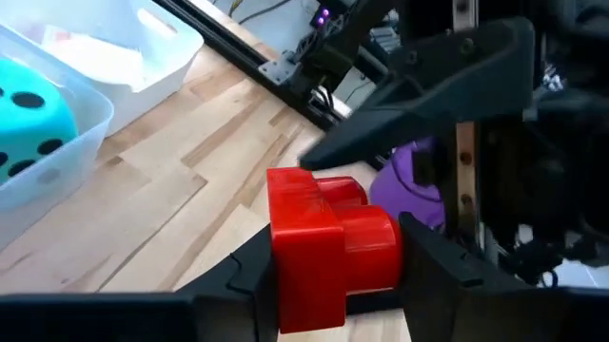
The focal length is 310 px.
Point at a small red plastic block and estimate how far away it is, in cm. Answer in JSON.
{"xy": [335, 234], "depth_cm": 7.7}
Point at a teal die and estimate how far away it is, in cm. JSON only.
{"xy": [39, 128], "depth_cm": 20.7}
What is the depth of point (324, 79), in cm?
58.3
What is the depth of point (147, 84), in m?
0.331
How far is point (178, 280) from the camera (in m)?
0.272
